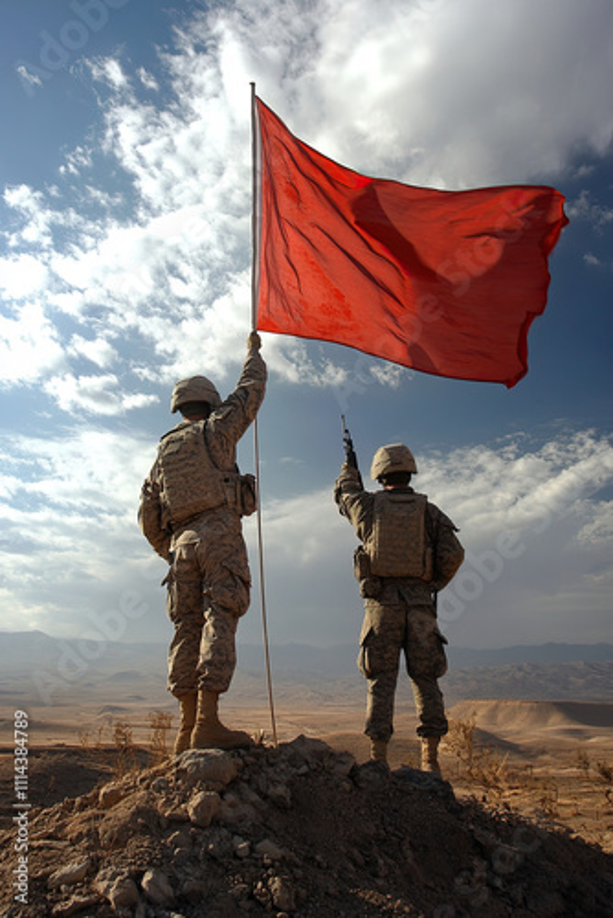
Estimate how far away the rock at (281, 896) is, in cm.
277.0
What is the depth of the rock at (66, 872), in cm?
284.4
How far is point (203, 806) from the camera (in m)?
3.210
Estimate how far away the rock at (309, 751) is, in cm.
404.3
